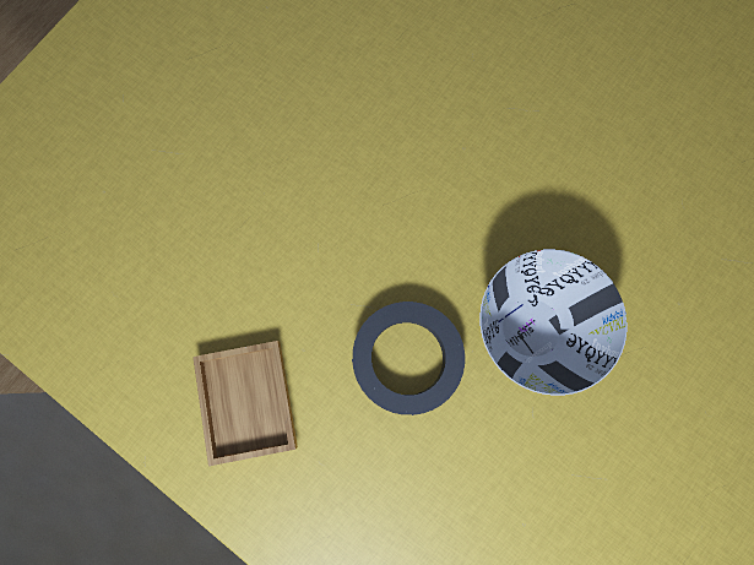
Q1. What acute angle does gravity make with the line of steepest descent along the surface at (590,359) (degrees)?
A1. About 28 deg.

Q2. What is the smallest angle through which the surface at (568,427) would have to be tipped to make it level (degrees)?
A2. About 0 deg.

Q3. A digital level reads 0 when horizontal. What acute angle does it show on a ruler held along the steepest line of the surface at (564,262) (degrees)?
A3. About 68 deg.

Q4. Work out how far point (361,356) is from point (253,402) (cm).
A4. About 12.4 cm.

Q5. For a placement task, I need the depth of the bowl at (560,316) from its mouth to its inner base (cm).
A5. About 6.8 cm.

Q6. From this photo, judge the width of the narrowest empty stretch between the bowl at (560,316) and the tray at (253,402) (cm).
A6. About 20.4 cm.

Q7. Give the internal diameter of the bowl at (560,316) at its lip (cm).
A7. About 13.5 cm.

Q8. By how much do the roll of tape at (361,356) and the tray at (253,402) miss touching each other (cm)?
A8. About 7.2 cm.

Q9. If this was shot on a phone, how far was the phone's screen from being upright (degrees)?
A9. About 80 deg.

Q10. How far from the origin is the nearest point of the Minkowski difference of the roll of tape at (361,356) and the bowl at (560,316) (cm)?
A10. About 2.8 cm.

